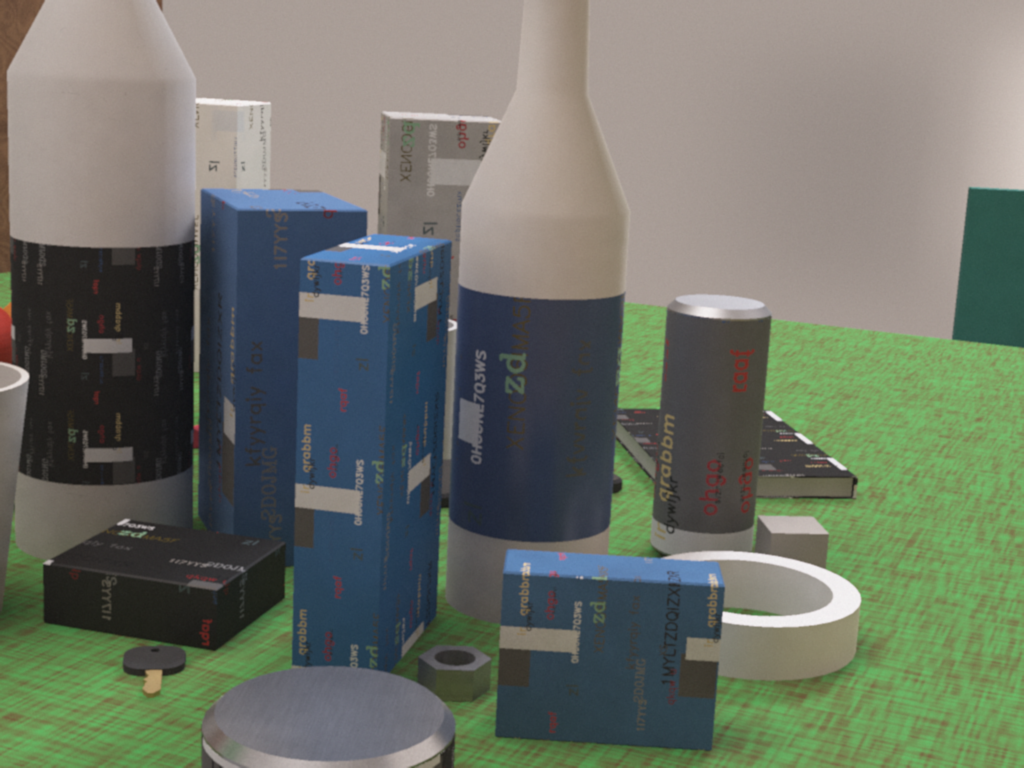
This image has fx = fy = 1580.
please estimate depth for the box at (369, 449)
I need it in centimeters.
~61.8 cm
What distance is the nut at (455, 673) from the camera at? I need it in centimeters.
~62.8 cm
Would you say the can at (710, 424) lies more than 30 cm from where the camera is? (yes/no)
yes
How much distance separates the camera from the spot at pixel (185, 467)? I need it in centimeters.
~79.3 cm
Which sits closer to the camera, the spot at pixel (555, 707) or the spot at pixel (50, 491), in this frame?
the spot at pixel (555, 707)
depth of the spot at pixel (398, 219)
I need it in centimeters.
~101.0 cm
Say which is nearer to the lens: the spot at pixel (0, 90) or the spot at pixel (847, 544).
the spot at pixel (847, 544)
